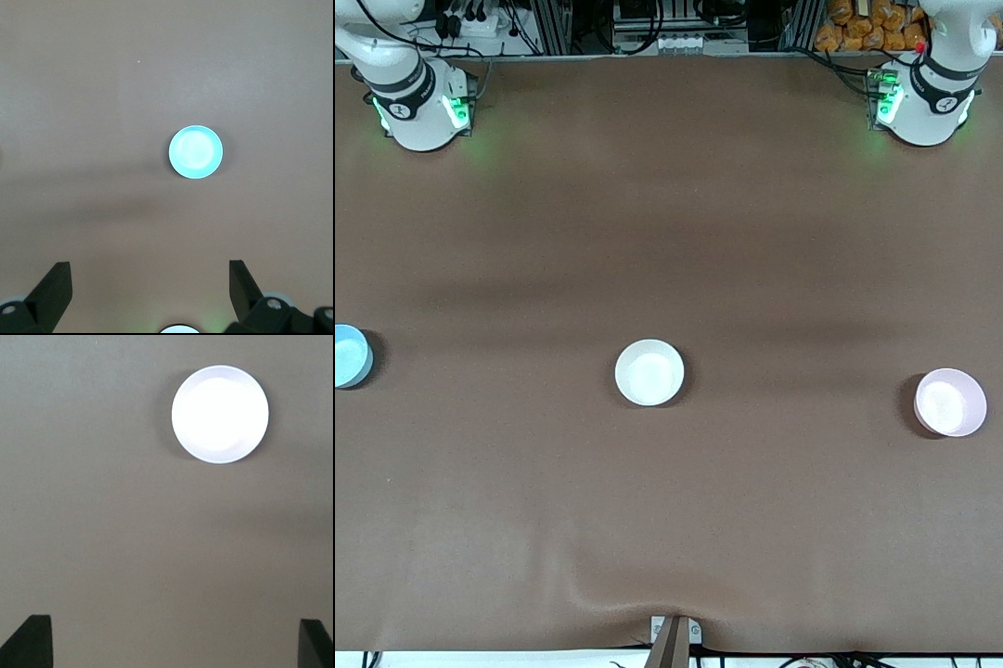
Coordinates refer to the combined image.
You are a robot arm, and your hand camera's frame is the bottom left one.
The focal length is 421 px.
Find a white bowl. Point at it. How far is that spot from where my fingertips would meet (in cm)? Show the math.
Where the fingertips would meet: pixel (175, 642), depth ≈ 16.4 cm
White bowl: pixel (221, 415), depth ≈ 55.8 cm
Ahead = object depth − fingertip depth = 55.8 − 16.4 = 39.4 cm
Right of the fingertips ≈ 3.5 cm
Down from the fingertips ≈ -15.4 cm
Distance = √(ahead² + right² + down²) = √(39.4² + 3.5² + (-15.4)²) = 42.4 cm
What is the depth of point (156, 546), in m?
0.597
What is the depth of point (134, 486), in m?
0.580
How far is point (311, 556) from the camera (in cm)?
60.0
